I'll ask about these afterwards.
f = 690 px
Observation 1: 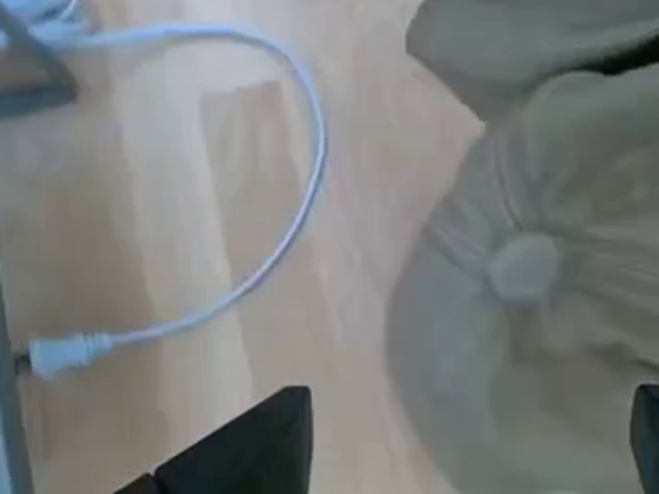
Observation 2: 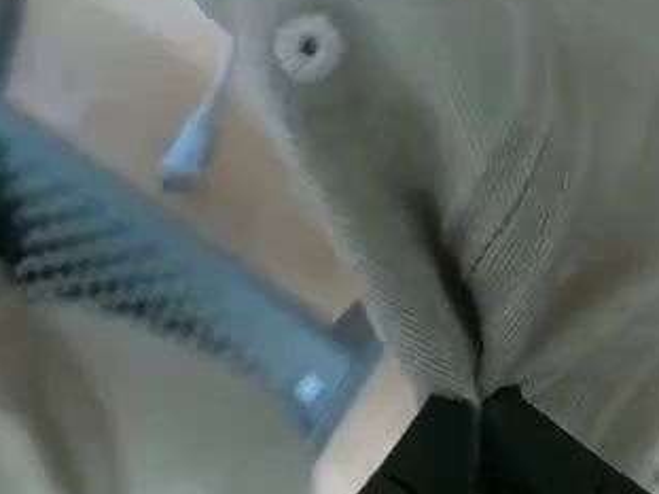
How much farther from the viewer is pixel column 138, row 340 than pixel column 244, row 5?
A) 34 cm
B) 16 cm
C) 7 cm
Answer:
B)
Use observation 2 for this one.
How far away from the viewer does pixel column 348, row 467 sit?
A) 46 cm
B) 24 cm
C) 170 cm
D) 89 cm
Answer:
A)
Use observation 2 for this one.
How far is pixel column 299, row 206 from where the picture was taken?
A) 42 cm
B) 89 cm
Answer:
A)
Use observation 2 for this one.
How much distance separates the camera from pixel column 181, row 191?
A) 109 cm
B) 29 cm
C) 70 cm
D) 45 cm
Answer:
D)
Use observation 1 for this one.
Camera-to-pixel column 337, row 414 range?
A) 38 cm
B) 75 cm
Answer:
A)
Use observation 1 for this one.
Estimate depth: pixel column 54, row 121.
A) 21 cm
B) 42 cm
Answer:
B)
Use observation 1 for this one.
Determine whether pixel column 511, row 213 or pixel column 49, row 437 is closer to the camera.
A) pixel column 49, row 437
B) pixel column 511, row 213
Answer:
B)
